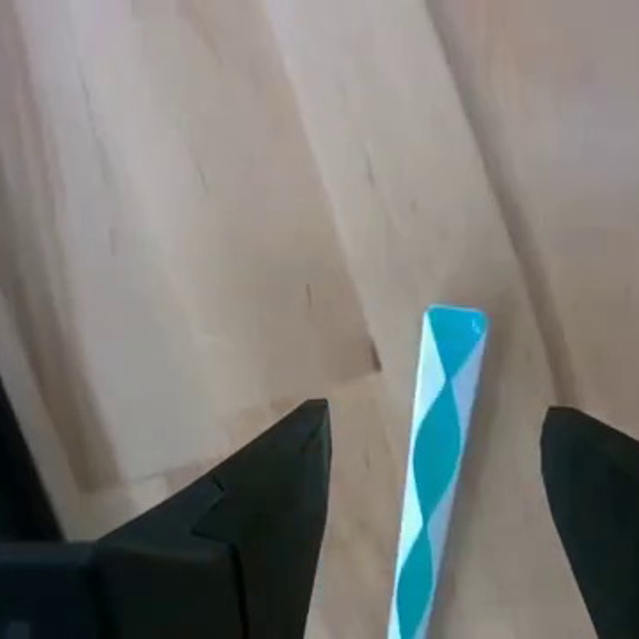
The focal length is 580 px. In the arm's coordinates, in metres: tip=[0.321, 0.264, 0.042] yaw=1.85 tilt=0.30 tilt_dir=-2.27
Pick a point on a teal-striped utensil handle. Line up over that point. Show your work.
Teal-striped utensil handle: pixel (437, 465)
Going straight down, the gripper lands at: (446, 401)
Gap right in the image ≈ -0.002 m
Gap up in the image ≈ -0.016 m
Image right, in the arm's axes = (cos(yaw), sin(yaw)) = (cos(1.85), sin(1.85)) = (-0.276, 0.961)
Image up, in the arm's axes = (-sin(yaw), cos(yaw)) = (-0.961, -0.276)
Move = gap right × image right + gap up × image up = -0.002 × (-0.276, 0.961) + (-0.016) × (-0.961, -0.276) = (0.016, 0.002) m
New position = tip + move = (0.321, 0.264) + (0.016, 0.002) = (0.337, 0.266) m
Distance to move = √(0.016² + 0.002²) = 0.016 m
Lined up already (within 0.02 m)? 0.016 < 0.02, so yes
